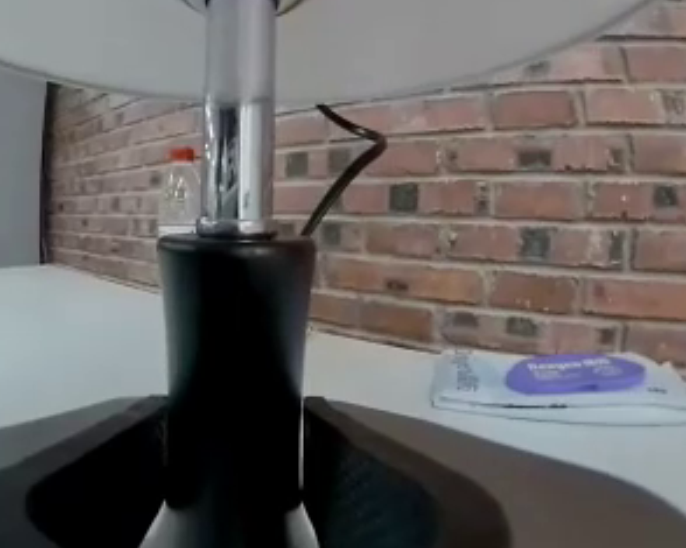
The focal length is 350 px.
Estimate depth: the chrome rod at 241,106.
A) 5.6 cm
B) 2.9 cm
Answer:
A
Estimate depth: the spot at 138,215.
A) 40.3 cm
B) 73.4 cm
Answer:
B
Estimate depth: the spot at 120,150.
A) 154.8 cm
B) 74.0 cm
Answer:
B
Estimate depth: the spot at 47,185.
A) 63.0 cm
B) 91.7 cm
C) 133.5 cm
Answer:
B
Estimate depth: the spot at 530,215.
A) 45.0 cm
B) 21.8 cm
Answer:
A
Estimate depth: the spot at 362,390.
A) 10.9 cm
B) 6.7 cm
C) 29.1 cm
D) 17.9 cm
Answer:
C
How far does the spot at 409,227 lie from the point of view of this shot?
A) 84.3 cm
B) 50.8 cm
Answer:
B
